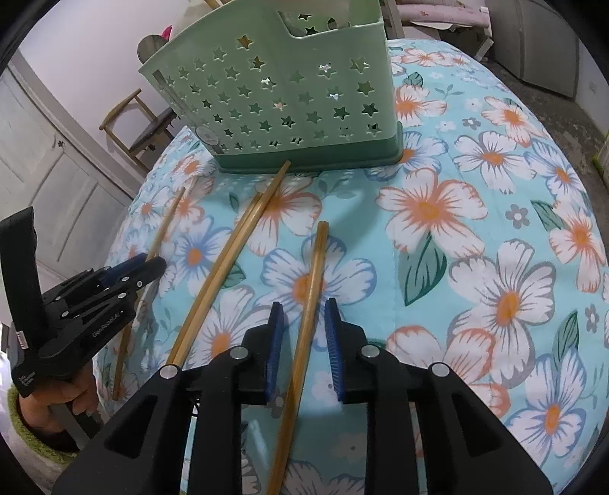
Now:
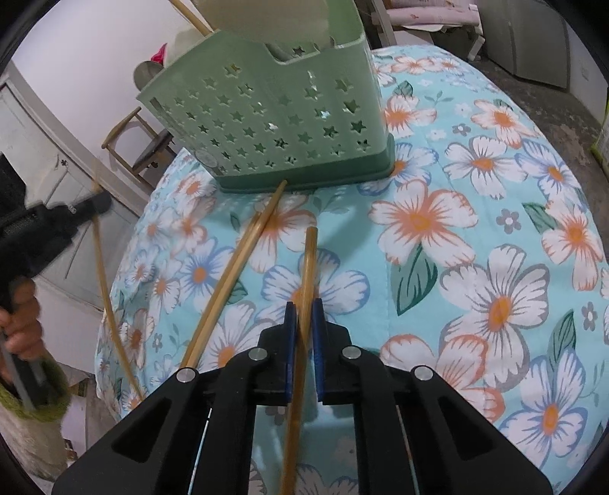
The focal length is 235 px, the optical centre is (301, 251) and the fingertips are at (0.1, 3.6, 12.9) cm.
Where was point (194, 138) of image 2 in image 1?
[196, 113]
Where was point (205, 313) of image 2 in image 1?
[198, 298]
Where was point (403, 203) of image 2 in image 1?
[412, 191]
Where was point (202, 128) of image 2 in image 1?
[205, 103]
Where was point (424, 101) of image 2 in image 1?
[434, 93]
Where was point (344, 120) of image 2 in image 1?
[356, 102]
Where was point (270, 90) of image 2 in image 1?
[281, 65]
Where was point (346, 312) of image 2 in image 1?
[351, 302]
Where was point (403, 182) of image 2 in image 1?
[412, 170]
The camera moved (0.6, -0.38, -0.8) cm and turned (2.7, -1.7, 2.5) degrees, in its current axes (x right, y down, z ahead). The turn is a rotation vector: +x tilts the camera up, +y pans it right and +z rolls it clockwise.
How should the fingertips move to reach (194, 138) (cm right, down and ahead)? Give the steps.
In image 1: (196, 113)
Lens distortion: too large to triangulate
Depth by eye ≈ 16.8 cm
Right of the camera ≈ -9.1 cm
Down from the camera ≈ -9.7 cm
From the fingertips = (right, down, depth) − fingertips = (-9.1, -9.7, 16.8) − (0.1, 3.6, 12.9) = (-9.2, -13.3, 3.9) cm
Is that point where the fingertips would close? no
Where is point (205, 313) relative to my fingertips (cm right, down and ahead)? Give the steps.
In image 1: (198, 298)
Lens distortion: small
With the camera's turn undone = (198, 298) rotated by (-2.7, 1.7, -2.5) degrees = (208, 313)
Disparity in x = 208 − 205 = 3 px, too small to triangulate
Depth by eye ≈ 16.0 cm
Right of the camera ≈ -7.2 cm
Down from the camera ≈ 4.6 cm
From the fingertips = (right, down, depth) − fingertips = (-7.2, 4.6, 16.0) − (0.1, 3.6, 12.9) = (-7.3, 1.0, 3.1) cm
Is that point where the fingertips would close? no
